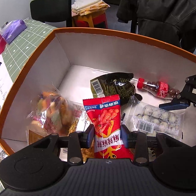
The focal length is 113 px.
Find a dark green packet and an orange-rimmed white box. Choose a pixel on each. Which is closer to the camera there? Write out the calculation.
Dark green packet: at (117, 87), depth ≈ 20.9 cm
Orange-rimmed white box: at (45, 67), depth ≈ 18.2 cm
Compare the depths: 18.2 < 20.9
Answer: orange-rimmed white box
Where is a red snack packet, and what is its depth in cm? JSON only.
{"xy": [106, 118], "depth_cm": 15.6}
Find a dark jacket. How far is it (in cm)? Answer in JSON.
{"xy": [176, 22], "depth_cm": 35.3}
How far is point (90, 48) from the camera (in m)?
0.192
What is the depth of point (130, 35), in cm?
13.8
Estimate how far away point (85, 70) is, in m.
0.257
